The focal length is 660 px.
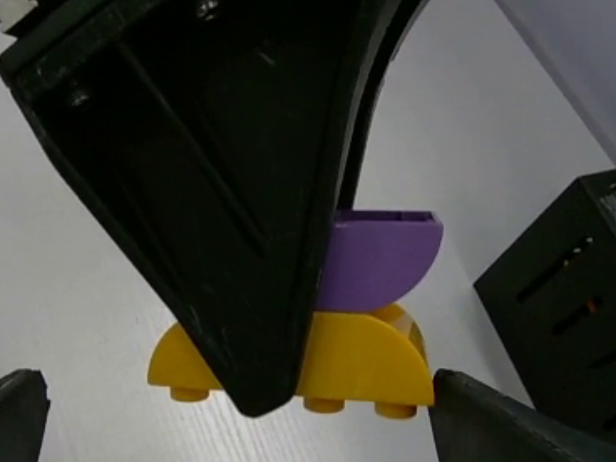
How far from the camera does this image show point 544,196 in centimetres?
55.9

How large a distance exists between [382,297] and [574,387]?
0.32 m

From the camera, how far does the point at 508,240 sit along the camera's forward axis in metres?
0.52

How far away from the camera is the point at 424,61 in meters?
0.61

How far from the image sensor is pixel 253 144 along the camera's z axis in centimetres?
12.4

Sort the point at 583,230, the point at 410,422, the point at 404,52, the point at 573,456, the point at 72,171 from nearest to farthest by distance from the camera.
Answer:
the point at 573,456 < the point at 72,171 < the point at 583,230 < the point at 410,422 < the point at 404,52

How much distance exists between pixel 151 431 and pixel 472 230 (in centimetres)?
28.6

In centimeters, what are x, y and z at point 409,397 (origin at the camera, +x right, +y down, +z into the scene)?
(2.1, 3.5, 13.9)

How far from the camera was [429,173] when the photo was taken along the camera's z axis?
541 millimetres

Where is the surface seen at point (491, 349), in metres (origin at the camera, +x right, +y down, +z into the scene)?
(0.126, 0.082, 0.466)

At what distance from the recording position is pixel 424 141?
22.01 inches

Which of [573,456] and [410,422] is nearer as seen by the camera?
[573,456]

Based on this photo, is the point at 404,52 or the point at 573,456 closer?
the point at 573,456

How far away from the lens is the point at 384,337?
138 millimetres

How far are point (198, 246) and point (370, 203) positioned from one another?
15.27 inches

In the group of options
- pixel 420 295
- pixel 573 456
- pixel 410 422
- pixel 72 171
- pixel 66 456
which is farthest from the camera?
pixel 420 295

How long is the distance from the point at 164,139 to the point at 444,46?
0.55 m

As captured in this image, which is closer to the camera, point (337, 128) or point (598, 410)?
point (337, 128)

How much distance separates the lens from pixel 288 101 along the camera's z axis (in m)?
0.12

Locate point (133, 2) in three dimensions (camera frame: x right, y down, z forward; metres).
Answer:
(-0.029, -0.038, 0.111)

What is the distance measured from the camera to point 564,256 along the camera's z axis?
406 mm

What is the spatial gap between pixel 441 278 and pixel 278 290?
14.65 inches

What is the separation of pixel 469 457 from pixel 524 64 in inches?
22.86
